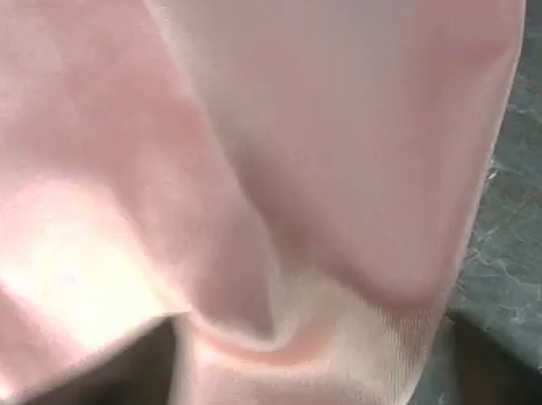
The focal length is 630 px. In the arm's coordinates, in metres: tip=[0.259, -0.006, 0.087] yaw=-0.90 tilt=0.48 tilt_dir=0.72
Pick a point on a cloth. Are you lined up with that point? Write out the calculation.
Cloth: at (111, 97)
Spot straight below the gripper: (321, 221)
Gap right in the image ≈ -0.068 m
Gap up in the image ≈ 0.043 m
Image right, in the arm's axes = (cos(yaw), sin(yaw)) = (cos(-0.90), sin(-0.90)) = (0.622, -0.783)
Image up, in the arm's axes = (-sin(yaw), cos(yaw)) = (0.783, 0.622)
Move = gap right · image right + gap up · image up = -0.068 · (0.622, -0.783) + 0.043 · (0.783, 0.622) = (-0.009, 0.080) m
Target = tip + move = (0.259, -0.006) + (-0.009, 0.080) = (0.250, 0.074) m
Distance to move = √((-0.009)² + 0.080²) = 0.081 m
Lined up (within 0.02 m)? 0.081 ≥ 0.02, so no
